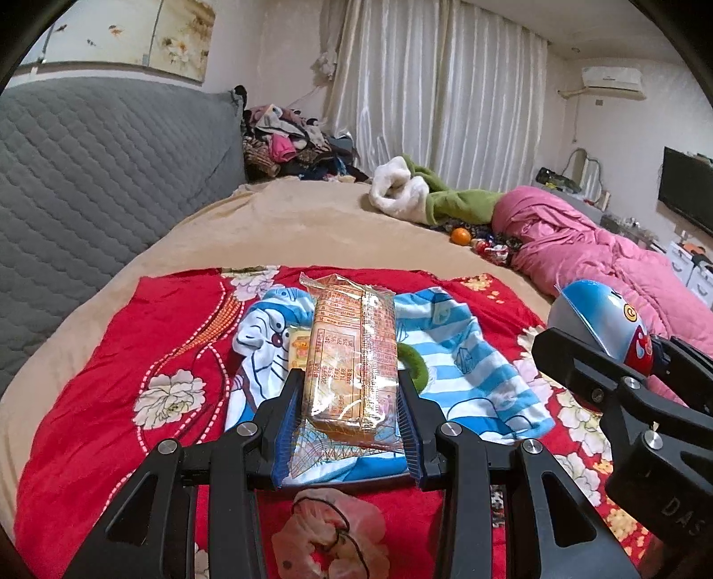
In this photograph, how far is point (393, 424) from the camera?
3.82 inches

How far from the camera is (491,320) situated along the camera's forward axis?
0.424 metres

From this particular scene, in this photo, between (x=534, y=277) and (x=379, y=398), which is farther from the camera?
(x=534, y=277)

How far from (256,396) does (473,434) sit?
0.794 feet

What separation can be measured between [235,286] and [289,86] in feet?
7.890

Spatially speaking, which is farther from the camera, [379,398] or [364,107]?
[364,107]

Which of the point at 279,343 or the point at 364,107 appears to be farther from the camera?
the point at 364,107

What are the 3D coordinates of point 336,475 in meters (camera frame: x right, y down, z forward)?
(-0.013, 0.144, 0.202)

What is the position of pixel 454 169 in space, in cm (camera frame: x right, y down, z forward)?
(99.7, -131.9, 232.0)

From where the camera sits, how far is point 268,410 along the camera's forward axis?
0.089 metres

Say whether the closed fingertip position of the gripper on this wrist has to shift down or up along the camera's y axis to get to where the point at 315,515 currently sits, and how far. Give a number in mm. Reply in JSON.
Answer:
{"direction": "down", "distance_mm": 124}

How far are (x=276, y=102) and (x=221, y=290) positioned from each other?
234.9 centimetres

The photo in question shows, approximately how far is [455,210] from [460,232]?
3.13 inches

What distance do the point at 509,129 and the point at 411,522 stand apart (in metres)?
3.145

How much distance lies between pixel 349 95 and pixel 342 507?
266.4cm

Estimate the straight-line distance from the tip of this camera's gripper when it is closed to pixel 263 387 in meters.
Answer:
0.192

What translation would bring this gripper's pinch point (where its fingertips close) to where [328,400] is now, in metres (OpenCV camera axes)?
(-0.008, -0.001, -0.036)

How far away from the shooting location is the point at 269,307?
36.2 cm

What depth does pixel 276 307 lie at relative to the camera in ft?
1.198

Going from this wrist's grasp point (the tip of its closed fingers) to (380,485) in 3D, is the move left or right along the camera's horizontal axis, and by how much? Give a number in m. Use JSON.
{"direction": "right", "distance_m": 0.027}

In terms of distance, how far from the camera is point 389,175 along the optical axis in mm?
991

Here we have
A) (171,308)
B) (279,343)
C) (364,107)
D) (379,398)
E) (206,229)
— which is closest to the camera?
(379,398)

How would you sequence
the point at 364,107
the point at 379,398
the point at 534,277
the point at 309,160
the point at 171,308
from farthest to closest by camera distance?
the point at 364,107 → the point at 309,160 → the point at 534,277 → the point at 171,308 → the point at 379,398

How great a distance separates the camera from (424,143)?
2150mm

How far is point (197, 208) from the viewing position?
937 millimetres

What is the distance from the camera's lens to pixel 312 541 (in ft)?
0.490

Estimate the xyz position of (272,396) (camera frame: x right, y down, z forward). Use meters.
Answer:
(-0.092, 0.105, 0.295)
